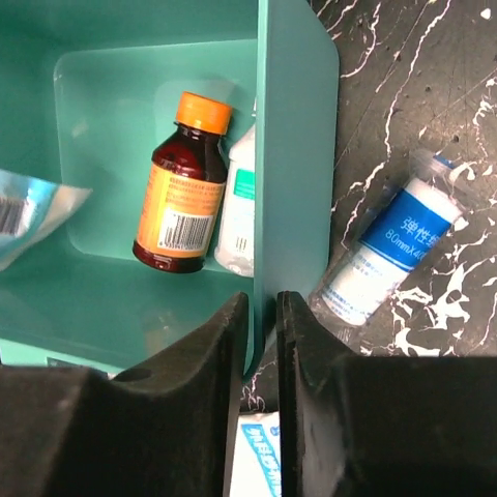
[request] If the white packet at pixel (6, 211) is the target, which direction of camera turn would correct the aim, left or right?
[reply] left
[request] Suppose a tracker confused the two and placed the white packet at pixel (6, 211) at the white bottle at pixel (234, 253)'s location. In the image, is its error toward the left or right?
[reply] right
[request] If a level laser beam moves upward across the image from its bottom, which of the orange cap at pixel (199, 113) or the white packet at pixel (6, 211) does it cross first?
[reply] the white packet
